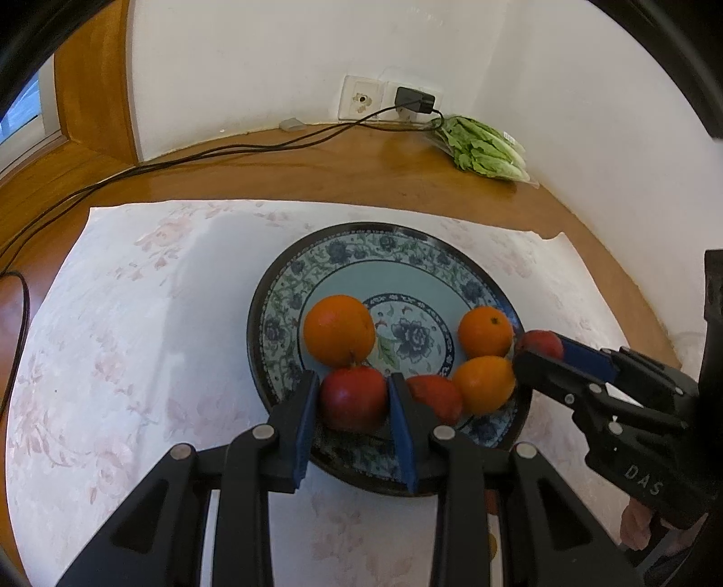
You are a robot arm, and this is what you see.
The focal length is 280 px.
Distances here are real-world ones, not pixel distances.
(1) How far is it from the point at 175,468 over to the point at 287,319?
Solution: 0.101 m
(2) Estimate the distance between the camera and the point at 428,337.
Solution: 0.166 m
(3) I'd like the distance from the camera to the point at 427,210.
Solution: 0.280 m
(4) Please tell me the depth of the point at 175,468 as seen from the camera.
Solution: 0.056 m
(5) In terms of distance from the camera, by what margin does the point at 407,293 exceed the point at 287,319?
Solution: 0.035 m
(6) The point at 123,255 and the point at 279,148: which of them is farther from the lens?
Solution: The point at 279,148
